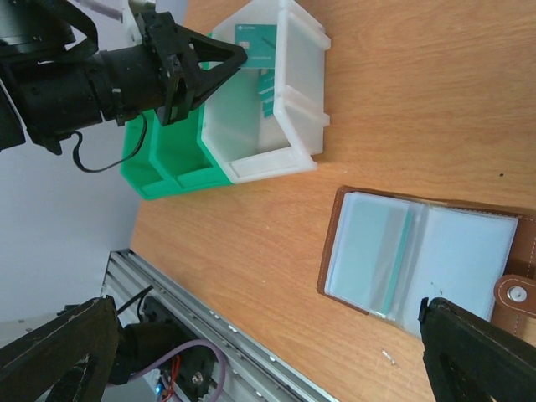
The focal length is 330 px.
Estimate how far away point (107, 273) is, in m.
0.703
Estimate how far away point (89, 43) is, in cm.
25.3
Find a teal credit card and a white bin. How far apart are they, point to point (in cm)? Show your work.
Teal credit card: at (257, 38), depth ≈ 35.1 cm
White bin: at (254, 146), depth ≈ 41.1 cm
Offset in the image plane ≈ 10.8 cm
Depth offset = 41.1 - 35.1 = 6.0 cm
Total distance = √(offset in the image plane² + depth offset²) = √(10.8² + 6.0²) = 12.4 cm
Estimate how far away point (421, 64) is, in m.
0.280
